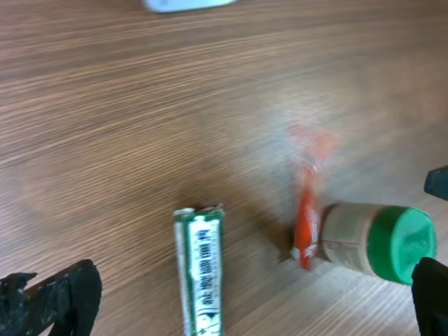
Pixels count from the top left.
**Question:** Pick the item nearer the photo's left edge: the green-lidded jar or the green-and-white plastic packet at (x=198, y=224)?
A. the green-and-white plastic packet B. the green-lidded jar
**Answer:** A

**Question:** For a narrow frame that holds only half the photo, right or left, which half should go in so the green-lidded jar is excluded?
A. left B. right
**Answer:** A

